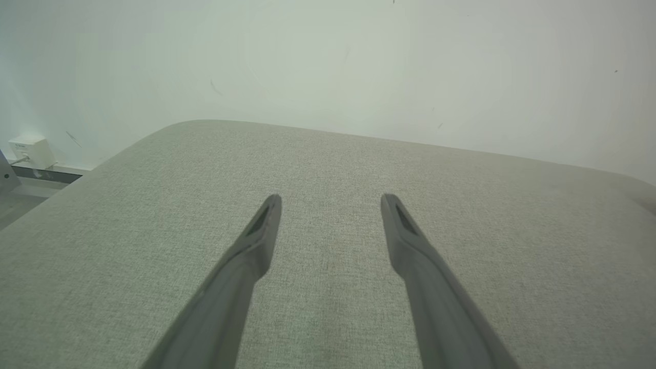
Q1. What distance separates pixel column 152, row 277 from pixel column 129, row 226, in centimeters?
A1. Approximately 7.4 cm.

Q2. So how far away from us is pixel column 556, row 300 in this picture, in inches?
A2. Approximately 8.3 in.

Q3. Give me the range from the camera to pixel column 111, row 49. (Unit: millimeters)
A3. Approximately 588 mm.

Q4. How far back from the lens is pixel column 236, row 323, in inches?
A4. Approximately 2.6 in.

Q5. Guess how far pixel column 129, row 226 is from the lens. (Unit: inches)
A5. Approximately 9.2 in.

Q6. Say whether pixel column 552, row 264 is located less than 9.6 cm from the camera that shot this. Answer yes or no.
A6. No.

